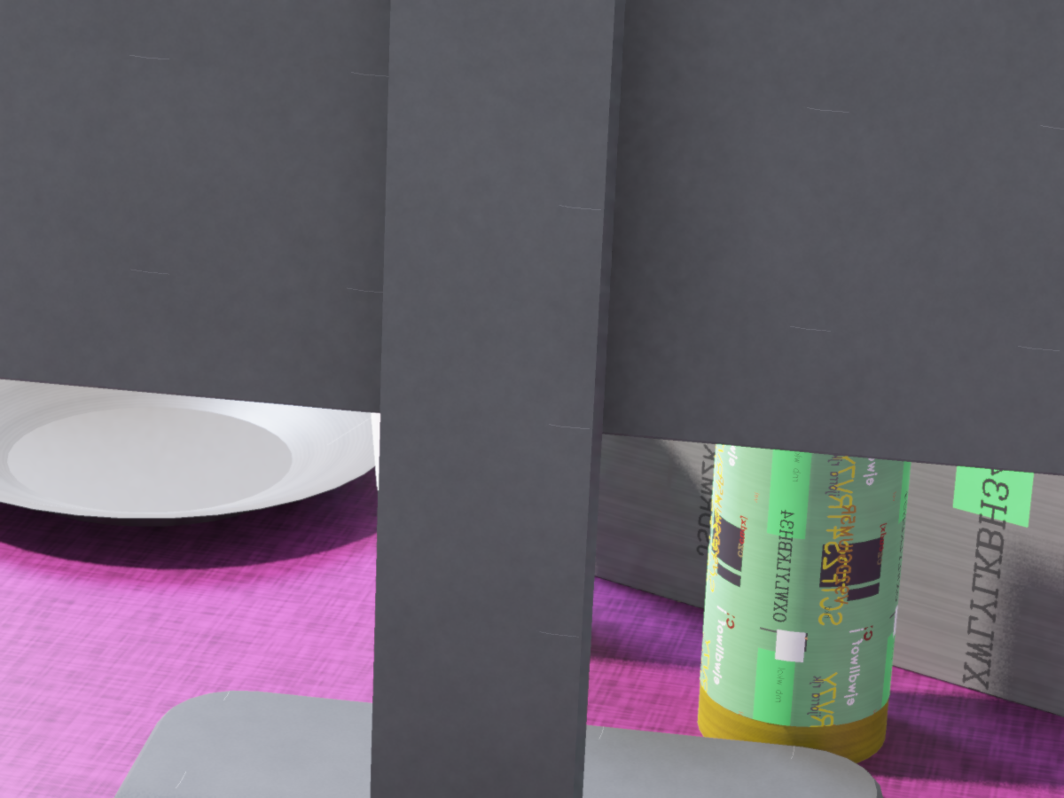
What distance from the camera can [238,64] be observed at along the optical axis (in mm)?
782

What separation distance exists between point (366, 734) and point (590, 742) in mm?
68

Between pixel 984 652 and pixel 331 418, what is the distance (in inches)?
11.59

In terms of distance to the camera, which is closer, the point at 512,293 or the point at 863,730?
the point at 512,293

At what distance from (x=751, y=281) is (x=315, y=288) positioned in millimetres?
115

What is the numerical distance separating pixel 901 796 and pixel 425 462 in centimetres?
21.8

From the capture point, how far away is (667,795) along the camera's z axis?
0.89m

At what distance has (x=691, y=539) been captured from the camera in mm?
1031

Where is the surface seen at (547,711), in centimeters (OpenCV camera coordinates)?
(0.4, 8.3, 80.4)

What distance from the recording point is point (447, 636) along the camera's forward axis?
80.0cm

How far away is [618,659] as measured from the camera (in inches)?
39.28

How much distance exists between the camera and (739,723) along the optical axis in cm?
93.1

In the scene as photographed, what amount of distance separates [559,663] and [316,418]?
0.38 m

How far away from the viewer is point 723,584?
3.031 feet

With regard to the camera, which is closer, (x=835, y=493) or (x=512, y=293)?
(x=512, y=293)

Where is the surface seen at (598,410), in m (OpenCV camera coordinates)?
(0.017, 0.003, 0.787)

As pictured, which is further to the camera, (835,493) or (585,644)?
(835,493)

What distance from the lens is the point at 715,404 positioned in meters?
0.80

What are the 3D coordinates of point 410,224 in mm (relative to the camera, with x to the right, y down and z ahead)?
(-30, -44, 762)

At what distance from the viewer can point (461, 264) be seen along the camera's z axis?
764mm

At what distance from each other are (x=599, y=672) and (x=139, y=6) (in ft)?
1.01
